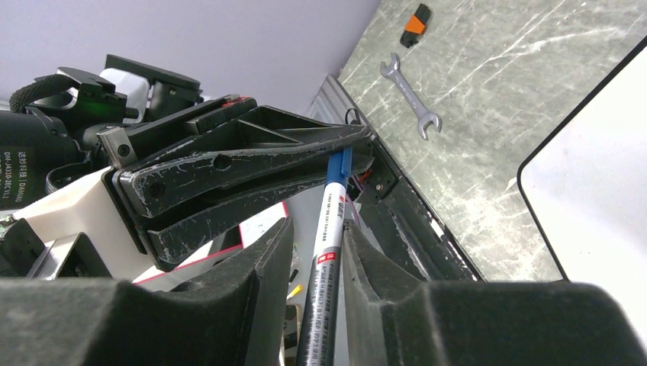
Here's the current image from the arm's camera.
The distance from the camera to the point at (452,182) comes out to 50.8 cm.
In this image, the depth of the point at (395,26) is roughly 67.6 cm.
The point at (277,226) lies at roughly 12.9 cm from the camera.
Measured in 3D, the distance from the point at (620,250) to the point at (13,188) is 44.0 cm.
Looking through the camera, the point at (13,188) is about 17.4 cm away.
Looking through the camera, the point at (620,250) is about 28.5 cm away.
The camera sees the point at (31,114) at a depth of 19.3 cm.
